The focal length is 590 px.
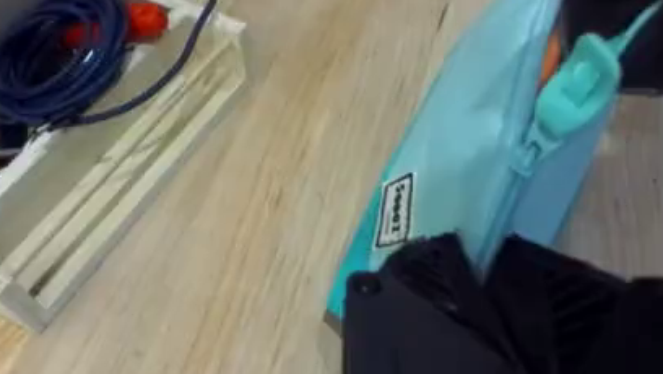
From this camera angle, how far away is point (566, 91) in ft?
0.590

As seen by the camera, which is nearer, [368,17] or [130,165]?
[130,165]

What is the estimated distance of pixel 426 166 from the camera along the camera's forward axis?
0.744 ft

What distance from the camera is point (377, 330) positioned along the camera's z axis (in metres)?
0.137

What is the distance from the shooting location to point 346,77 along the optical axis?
1.176 feet

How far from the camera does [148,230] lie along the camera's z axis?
0.972 ft

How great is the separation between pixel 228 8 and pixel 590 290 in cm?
31.3

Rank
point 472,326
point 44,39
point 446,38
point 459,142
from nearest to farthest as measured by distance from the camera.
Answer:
point 472,326 → point 459,142 → point 44,39 → point 446,38

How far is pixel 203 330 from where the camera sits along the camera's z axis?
0.872 ft

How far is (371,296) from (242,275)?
0.140 metres

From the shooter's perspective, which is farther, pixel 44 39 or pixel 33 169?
pixel 44 39

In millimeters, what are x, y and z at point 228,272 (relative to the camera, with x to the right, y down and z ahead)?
(-49, 41, 283)

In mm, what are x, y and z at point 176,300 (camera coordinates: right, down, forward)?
(-72, 53, 274)

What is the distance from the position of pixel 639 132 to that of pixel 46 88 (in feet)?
1.024

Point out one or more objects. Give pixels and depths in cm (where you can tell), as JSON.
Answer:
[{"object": "coiled blue cable", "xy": [64, 52]}, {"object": "small white label", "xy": [398, 210], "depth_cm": 22.8}, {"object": "pale wooden tray", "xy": [64, 173], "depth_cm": 28.6}]

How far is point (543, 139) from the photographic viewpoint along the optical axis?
0.195 metres

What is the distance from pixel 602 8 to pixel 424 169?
86mm

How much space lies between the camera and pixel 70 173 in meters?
0.289
